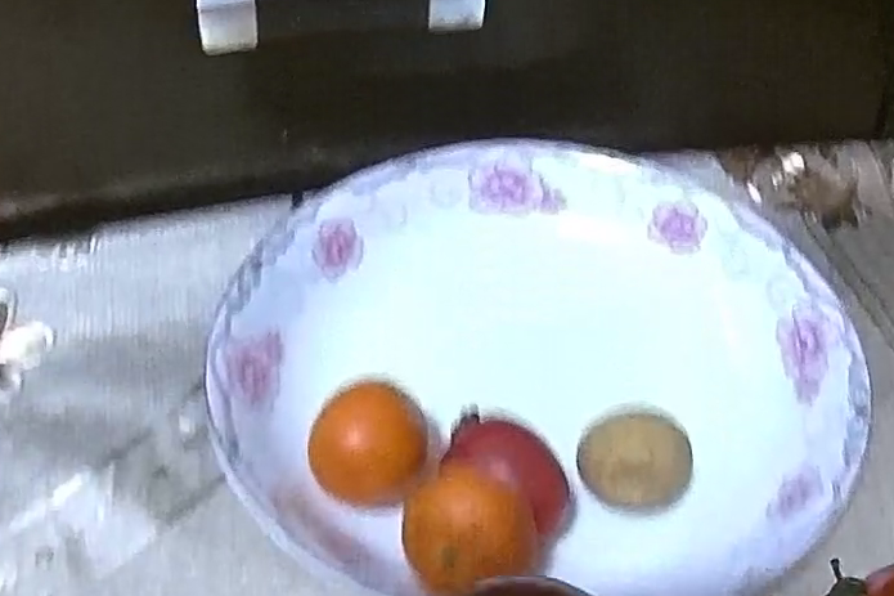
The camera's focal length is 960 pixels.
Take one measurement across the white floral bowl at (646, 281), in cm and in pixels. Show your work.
True size ≈ 18.0 cm
Edge pixels: (208, 351), (871, 418)
Size in pixels = √((871 - 208)² + (418 - 351)²) = 666 px
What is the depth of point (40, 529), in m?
0.24
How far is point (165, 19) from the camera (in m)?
0.27
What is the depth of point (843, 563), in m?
0.26
